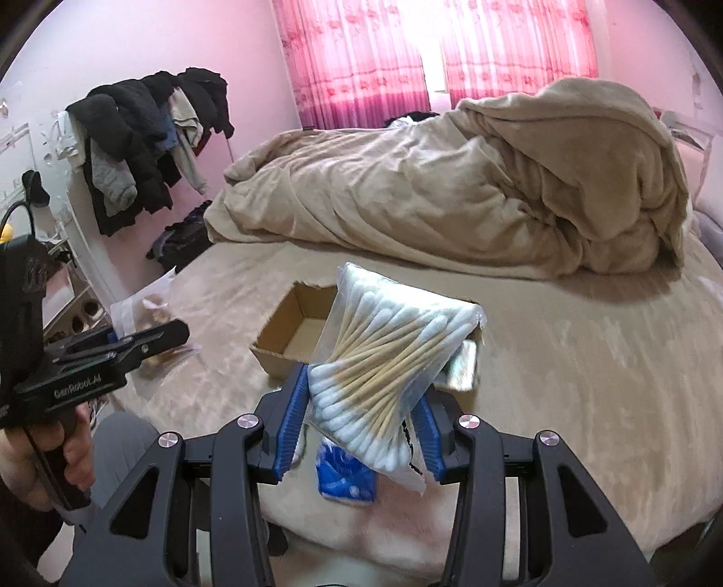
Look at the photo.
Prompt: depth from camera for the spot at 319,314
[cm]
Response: roughly 40.7 cm

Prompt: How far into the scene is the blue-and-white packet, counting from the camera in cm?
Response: roughly 22.7 cm

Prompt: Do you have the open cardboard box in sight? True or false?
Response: true

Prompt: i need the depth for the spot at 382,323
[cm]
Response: roughly 10.9 cm

